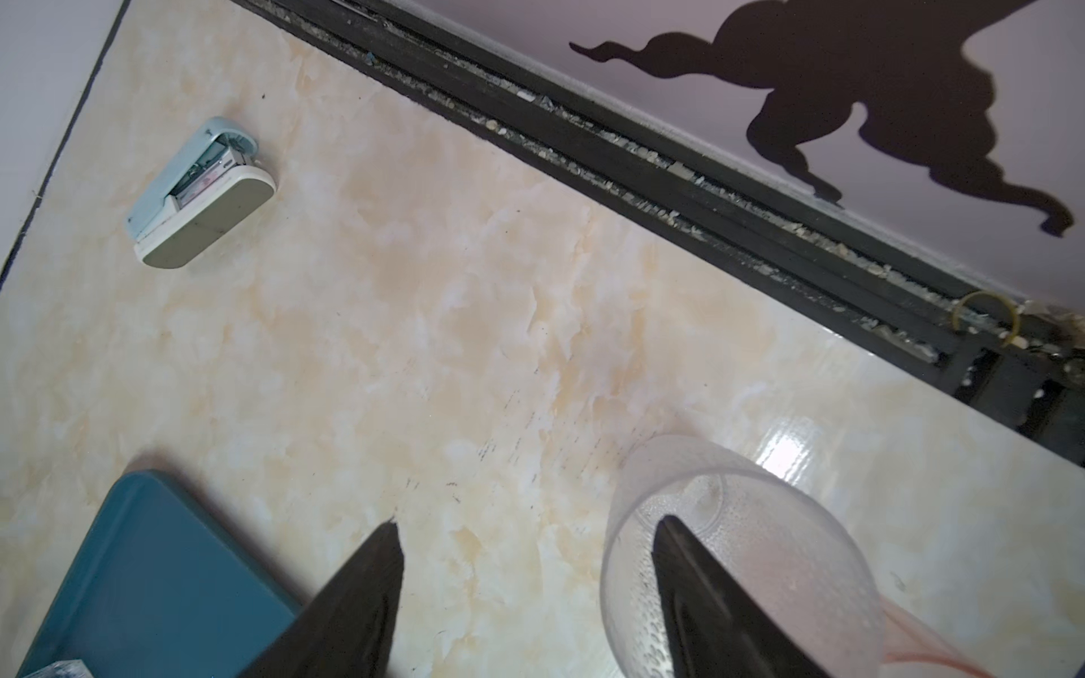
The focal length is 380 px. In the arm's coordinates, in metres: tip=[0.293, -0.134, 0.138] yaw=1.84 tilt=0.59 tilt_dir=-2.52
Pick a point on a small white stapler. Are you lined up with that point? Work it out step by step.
Small white stapler: at (209, 189)
Going straight down, the gripper lands at: (581, 441)
Gap right in the image ≈ -0.241 m
Gap up in the image ≈ 0.146 m
Image right, in the arm's axes = (cos(yaw), sin(yaw)) = (cos(1.84), sin(1.84)) = (-0.266, 0.964)
Image up, in the arm's axes = (-sin(yaw), cos(yaw)) = (-0.964, -0.266)
Move = gap right × image right + gap up × image up = -0.241 × (-0.266, 0.964) + 0.146 × (-0.964, -0.266) = (-0.077, -0.271) m
New position = tip + move = (0.293, -0.134) + (-0.077, -0.271) = (0.216, -0.405) m
Distance to move = √((-0.077)² + (-0.271)²) = 0.282 m
Lined up (within 0.02 m)? 0.282 ≥ 0.02, so no
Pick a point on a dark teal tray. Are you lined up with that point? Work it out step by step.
Dark teal tray: at (167, 605)
Going straight down, the gripper lands at: (581, 441)
Gap right in the image ≈ -0.293 m
Gap up in the image ≈ -0.122 m
Image right, in the arm's axes = (cos(yaw), sin(yaw)) = (cos(1.84), sin(1.84)) = (-0.266, 0.964)
Image up, in the arm's axes = (-sin(yaw), cos(yaw)) = (-0.964, -0.266)
Move = gap right × image right + gap up × image up = -0.293 × (-0.266, 0.964) + (-0.122) × (-0.964, -0.266) = (0.196, -0.250) m
New position = tip + move = (0.293, -0.134) + (0.196, -0.250) = (0.489, -0.384) m
Distance to move = √(0.196² + (-0.250)²) = 0.318 m
Lined up (within 0.02 m)? 0.318 ≥ 0.02, so no
